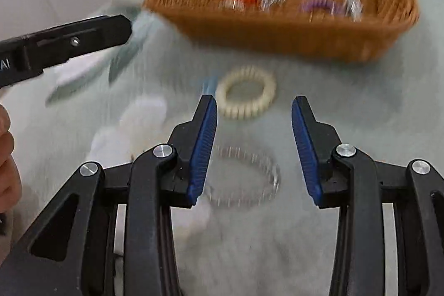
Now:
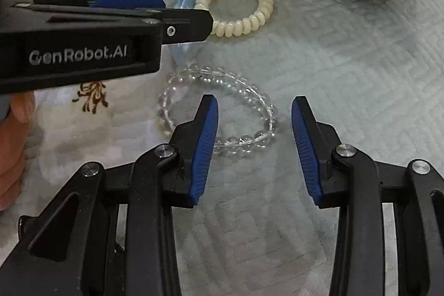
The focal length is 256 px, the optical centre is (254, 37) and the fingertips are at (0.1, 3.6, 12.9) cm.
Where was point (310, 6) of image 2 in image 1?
[307, 83]
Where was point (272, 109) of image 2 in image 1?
[276, 168]
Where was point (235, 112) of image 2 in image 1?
[245, 175]
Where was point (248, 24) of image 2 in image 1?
[255, 105]
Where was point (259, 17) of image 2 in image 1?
[264, 98]
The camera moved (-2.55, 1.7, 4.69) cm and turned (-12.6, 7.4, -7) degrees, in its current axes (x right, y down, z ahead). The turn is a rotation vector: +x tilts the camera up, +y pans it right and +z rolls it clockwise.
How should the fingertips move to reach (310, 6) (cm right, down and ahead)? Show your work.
Match in image 1: (307, 83)
Lens distortion: small
With the camera's turn undone = (307, 83) rotated by (12.6, -7.4, 7) degrees = (270, 30)
Disparity in x = 270 − 310 = -40 px
Pixels from centre = 270 − 254 = 16 px
Depth = (focal length × move right − pixels from centre × move ahead) / disparity = (256 × (-2.55) − 16 × 4.69) / (-40) = (-652.8 − 75.04) / (-40) = -727.84 / (-40) = 18.2 cm
Right of the camera ≈ 4.1 cm
Down from the camera ≈ -2.3 cm
Offset = (right, down, depth) − fingertips = (4.1, -2.3, 18.2) − (0.1, 3.6, 12.9) = (4.0, -5.9, 5.3) cm
Would the fingertips close on that exact spot? no
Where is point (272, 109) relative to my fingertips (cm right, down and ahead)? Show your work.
Match in image 1: (276, 168)
Lens distortion: noticeable, but triangulation still works here
With the camera's turn undone = (276, 168) rotated by (12.6, -7.4, 7) degrees = (231, 103)
Disparity in x = 231 − 272 = -41 px
Pixels from centre = 231 − 254 = -23 px
Depth = (focal length × move right − pixels from centre × move ahead) / disparity = (256 × (-2.55) − (-23) × 4.69) / (-41) = (-652.8 − (-107.87)) / (-41) = -544.93 / (-41) = 13.3 cm
Right of the camera ≈ 1.0 cm
Down from the camera ≈ 3.9 cm
Offset = (right, down, depth) − fingertips = (1.0, 3.9, 13.3) − (0.1, 3.6, 12.9) = (0.9, 0.3, 0.4) cm
Would the fingertips close on that exact spot? yes
